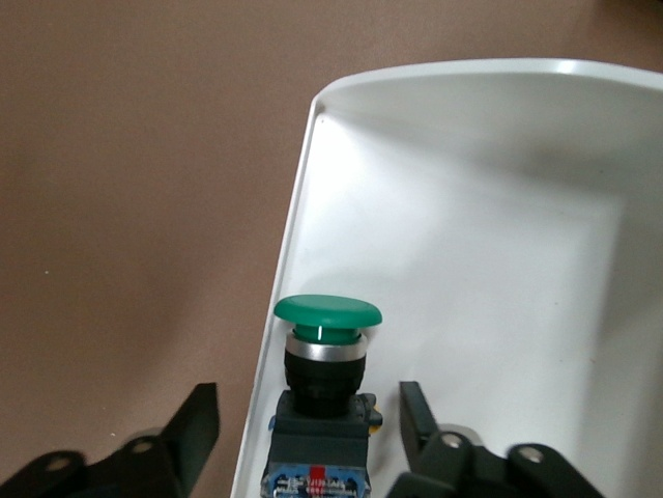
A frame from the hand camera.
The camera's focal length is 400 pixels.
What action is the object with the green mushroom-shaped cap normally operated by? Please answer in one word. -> Pressing
Range to the spot at (498, 240)? Use centimeters. -> 19.2 cm
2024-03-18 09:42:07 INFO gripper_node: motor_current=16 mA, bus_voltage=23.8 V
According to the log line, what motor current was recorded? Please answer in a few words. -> 16 mA
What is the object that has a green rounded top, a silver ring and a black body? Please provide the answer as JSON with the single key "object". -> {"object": "push button"}
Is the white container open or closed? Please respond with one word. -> Open
Which is more close to camera, the point at (227, 203) or the point at (196, 414)? -> the point at (196, 414)
